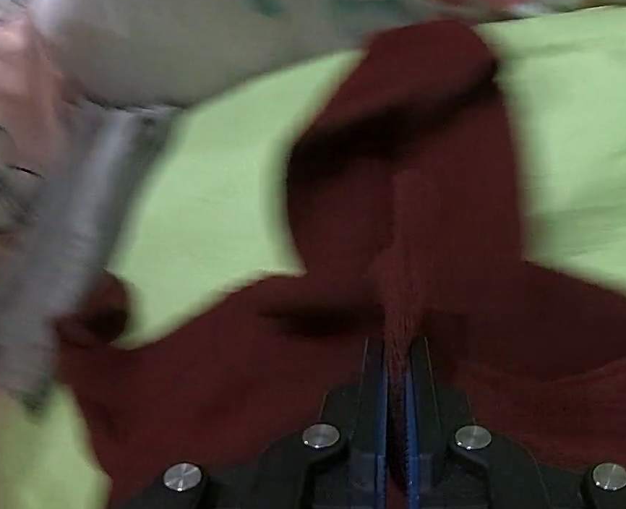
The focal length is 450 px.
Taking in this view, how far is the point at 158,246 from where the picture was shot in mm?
503

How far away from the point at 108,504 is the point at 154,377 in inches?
5.42

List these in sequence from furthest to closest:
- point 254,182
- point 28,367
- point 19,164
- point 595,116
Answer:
point 19,164 → point 28,367 → point 254,182 → point 595,116

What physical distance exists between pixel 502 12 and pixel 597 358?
1.000 feet

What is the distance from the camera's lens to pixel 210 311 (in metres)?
0.377

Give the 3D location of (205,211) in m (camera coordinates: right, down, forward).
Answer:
(-0.115, -0.045, 0.467)

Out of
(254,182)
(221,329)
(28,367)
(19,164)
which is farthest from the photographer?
(19,164)

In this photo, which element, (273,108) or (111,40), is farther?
(111,40)

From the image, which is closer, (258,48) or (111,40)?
(258,48)

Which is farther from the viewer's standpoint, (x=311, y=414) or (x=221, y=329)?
(x=221, y=329)

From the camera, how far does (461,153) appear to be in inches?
10.87

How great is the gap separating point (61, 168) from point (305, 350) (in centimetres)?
64.2

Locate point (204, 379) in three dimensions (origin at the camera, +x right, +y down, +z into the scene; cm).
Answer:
(-8.9, 9.9, 34.3)

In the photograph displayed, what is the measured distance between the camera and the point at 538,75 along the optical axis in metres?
0.287

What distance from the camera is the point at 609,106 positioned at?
233 mm

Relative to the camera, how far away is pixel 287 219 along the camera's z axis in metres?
0.341

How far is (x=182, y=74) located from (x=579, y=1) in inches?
19.34

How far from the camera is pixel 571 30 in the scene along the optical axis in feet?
0.925

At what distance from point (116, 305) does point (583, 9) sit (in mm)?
551

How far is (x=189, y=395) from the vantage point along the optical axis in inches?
13.54

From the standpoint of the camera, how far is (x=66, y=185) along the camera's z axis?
68.4cm

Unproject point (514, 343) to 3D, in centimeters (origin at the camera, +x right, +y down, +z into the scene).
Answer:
(10.2, 4.7, 21.0)

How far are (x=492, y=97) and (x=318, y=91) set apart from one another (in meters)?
0.198
